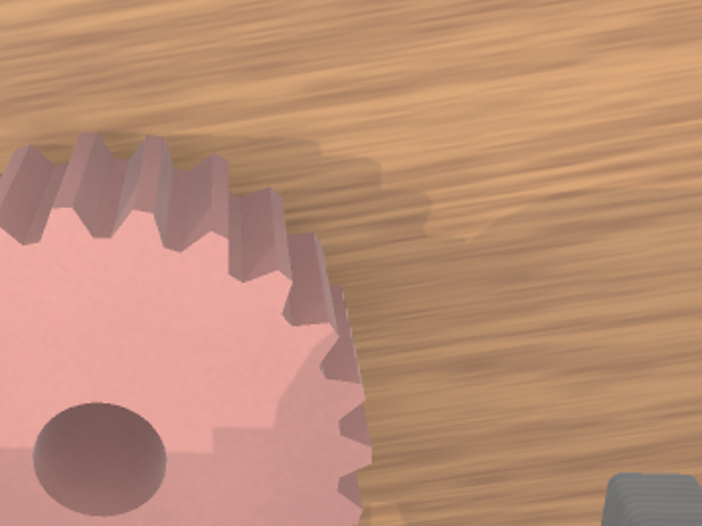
1. What's the camera's distance to point (341, 356)? A rough figure will do.
12 centimeters.
2. I'd like the distance from the camera to the gear at (101, 475). A rough figure will do.
13 centimeters.
3. What's the distance from my viewpoint to point (511, 281)? A rough figure will do.
14 centimeters.
4. how far is point (542, 131) from the gear at (101, 475) in real life
A rough figure will do.
6 centimeters.
5. Looking at this photo, what's the depth of point (453, 226)? A rough figure will do.
14 centimeters.
